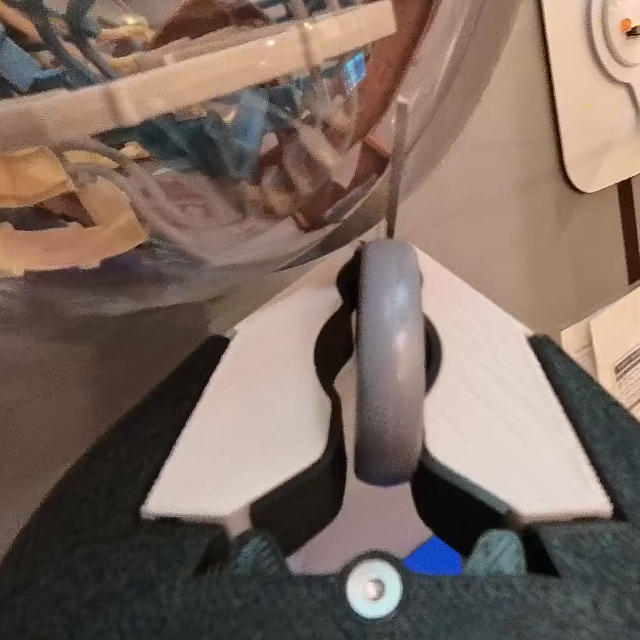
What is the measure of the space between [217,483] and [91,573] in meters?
0.02

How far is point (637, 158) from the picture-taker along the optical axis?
33.8 centimetres

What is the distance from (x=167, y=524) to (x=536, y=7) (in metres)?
0.36

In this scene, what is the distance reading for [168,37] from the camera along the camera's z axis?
3.39 inches

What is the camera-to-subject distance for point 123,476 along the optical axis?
7.5cm

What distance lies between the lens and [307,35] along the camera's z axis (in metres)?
0.09

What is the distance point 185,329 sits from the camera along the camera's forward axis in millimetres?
237

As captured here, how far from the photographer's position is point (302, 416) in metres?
0.08

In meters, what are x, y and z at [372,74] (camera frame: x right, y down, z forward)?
(0.013, -0.056, 0.103)

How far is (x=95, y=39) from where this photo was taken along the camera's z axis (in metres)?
0.09

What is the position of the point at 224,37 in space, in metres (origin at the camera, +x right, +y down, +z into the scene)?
(-0.017, -0.053, 0.087)

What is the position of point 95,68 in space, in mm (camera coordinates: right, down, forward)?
(-39, -45, 88)

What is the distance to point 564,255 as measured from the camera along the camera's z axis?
1.082ft

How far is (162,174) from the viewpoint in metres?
0.11
